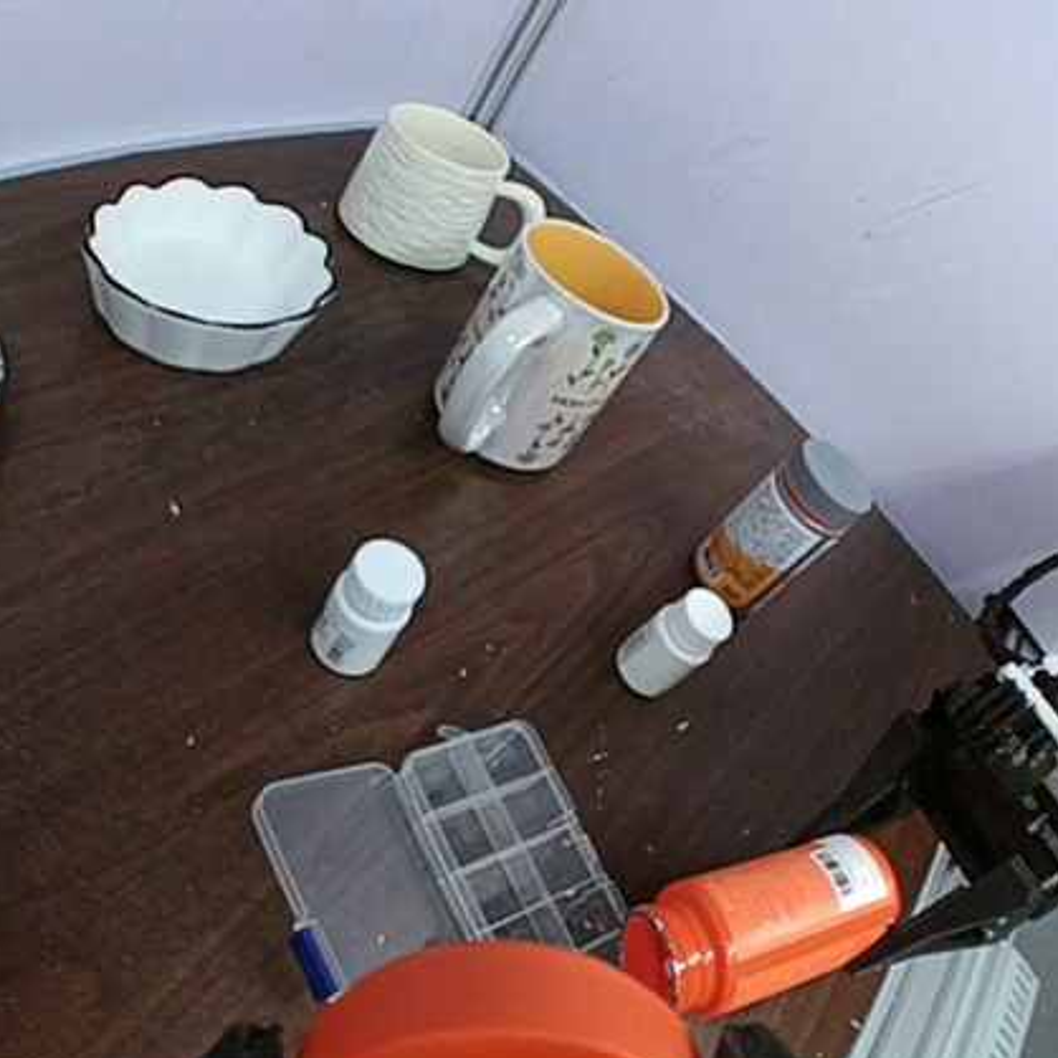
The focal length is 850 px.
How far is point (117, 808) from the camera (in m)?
0.288
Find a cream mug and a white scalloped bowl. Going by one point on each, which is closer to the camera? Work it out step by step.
Cream mug: at (570, 315), depth ≈ 38.6 cm
White scalloped bowl: at (208, 277), depth ≈ 44.7 cm
Comparison: 38.6 < 44.7
Answer: cream mug
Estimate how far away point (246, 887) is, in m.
0.296
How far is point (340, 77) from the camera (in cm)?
61.3
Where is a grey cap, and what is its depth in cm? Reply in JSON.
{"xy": [833, 492], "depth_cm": 42.2}
